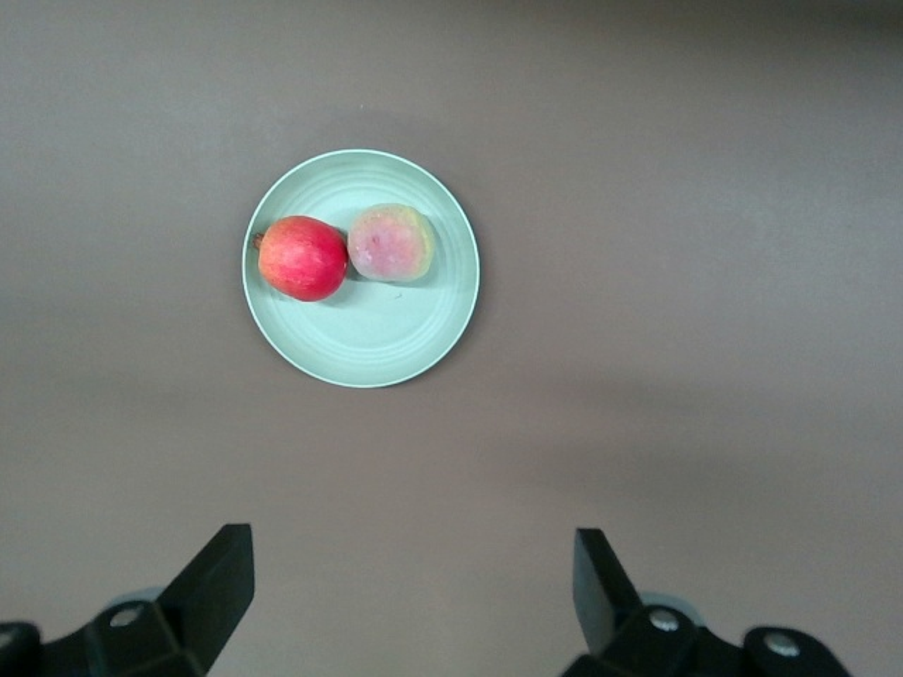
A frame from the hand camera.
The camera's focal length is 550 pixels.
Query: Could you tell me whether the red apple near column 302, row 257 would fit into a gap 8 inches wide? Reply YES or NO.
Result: YES
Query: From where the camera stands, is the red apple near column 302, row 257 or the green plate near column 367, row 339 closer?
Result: red apple
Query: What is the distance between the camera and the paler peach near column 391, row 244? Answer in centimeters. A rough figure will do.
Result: 48
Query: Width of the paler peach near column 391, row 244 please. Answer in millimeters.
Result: 77
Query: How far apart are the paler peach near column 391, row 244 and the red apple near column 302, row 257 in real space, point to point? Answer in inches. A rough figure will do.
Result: 3
